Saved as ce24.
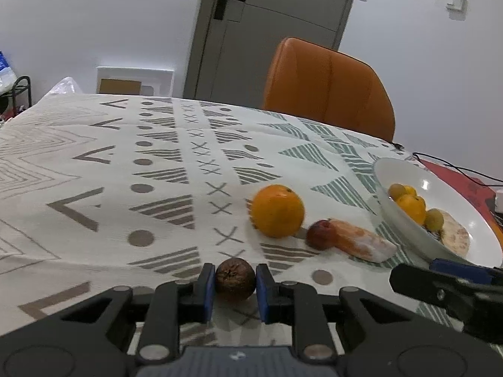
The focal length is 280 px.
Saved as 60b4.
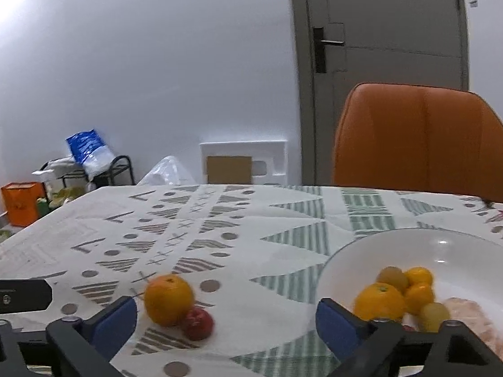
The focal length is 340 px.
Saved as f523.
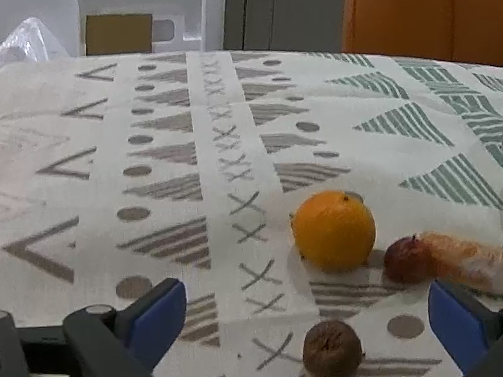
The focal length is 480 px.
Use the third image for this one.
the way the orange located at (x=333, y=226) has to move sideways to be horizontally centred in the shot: left.
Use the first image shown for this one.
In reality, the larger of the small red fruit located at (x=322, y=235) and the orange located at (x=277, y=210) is the orange.
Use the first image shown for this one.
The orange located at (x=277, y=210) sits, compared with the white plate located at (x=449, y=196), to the left in the photo.
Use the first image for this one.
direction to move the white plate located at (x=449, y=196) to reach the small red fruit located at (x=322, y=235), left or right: left
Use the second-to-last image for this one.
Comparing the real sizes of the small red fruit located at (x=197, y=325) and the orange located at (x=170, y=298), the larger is the orange.
